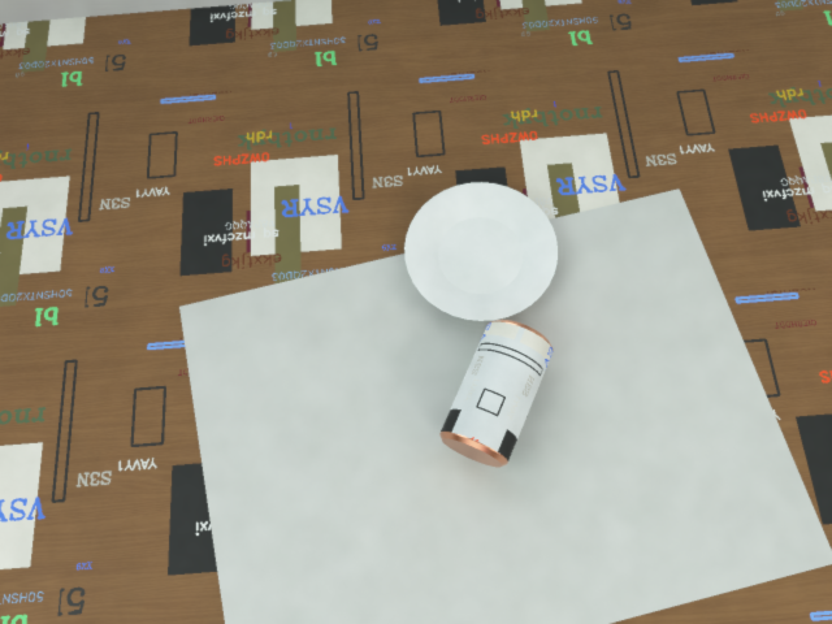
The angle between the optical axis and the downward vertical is 21°.
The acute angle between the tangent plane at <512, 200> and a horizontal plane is 21°.
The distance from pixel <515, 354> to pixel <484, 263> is 13.5 cm.
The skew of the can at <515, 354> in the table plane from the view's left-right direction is 66°.
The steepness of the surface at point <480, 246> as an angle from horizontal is 0°.
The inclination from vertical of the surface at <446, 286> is 66°.
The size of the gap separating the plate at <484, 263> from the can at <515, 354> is 1.1 cm.
